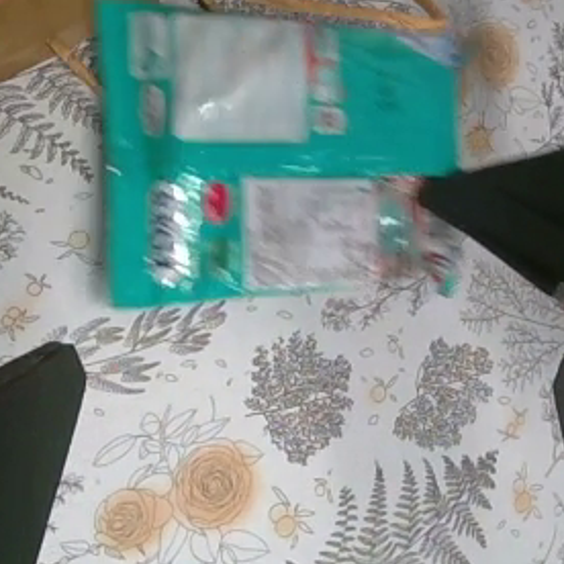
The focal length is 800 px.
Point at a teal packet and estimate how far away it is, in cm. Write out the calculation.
Pixel: (270, 137)
Opposite edges: (105, 153), (456, 153)
Size in the image = 456 − 105 = 351 px
Real size ≈ 15.8 cm
Distance = focal length × real size / size in the image = 800 × 15.8 / 351 = 36.0 cm
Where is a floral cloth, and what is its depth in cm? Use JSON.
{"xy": [319, 536], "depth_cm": 39.2}
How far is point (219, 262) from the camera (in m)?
0.35
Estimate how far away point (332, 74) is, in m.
0.36
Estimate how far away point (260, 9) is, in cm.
38.5
